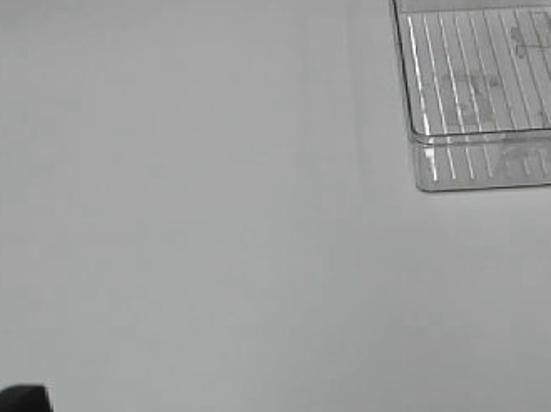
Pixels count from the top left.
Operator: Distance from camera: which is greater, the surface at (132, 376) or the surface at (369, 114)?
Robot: Probably the surface at (369, 114).
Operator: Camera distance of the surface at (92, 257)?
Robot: Close to 0.465 meters.
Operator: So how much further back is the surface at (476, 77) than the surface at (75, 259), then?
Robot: by 0.073 meters
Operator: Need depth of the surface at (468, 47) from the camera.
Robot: It's 0.560 meters away.
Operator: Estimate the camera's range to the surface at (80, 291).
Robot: That's 0.450 meters.
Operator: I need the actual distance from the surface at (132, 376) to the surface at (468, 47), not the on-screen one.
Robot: It comes to 0.315 meters.
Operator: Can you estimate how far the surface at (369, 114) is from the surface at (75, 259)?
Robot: They're about 0.198 meters apart.
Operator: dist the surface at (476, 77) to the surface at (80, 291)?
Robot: About 0.283 meters.
